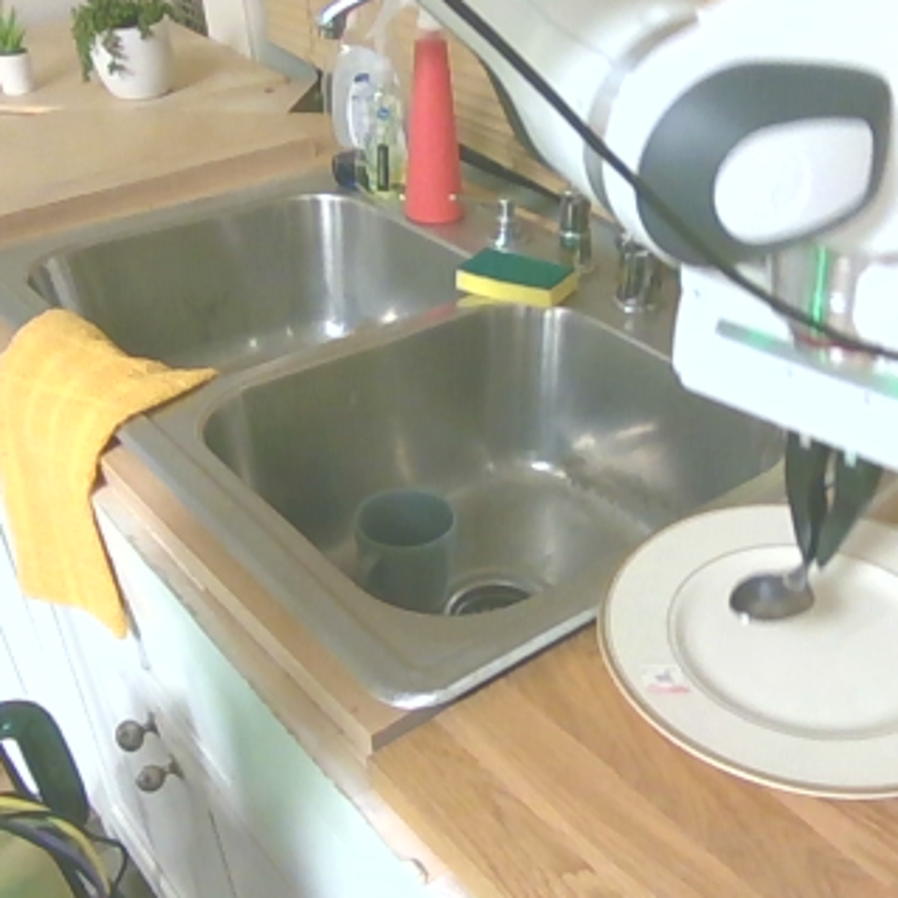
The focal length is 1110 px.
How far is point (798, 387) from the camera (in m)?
0.578
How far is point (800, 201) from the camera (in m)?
0.437
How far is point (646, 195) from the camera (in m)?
0.429
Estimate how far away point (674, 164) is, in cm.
41.9
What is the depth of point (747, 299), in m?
0.572
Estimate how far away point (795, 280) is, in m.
0.512
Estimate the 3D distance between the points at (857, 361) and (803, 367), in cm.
4.0
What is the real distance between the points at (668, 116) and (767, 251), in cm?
6.8
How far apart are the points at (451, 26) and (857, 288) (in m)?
0.212
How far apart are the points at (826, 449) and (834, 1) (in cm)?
23.9
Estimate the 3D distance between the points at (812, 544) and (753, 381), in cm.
10.7
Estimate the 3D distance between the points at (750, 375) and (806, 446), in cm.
5.0
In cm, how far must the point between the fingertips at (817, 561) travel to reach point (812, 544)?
2.4
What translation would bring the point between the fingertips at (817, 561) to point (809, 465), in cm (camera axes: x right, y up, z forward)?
-1.7, 5.4, -5.0
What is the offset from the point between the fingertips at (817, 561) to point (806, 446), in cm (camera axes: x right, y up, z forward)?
-2.0, 6.5, -5.6
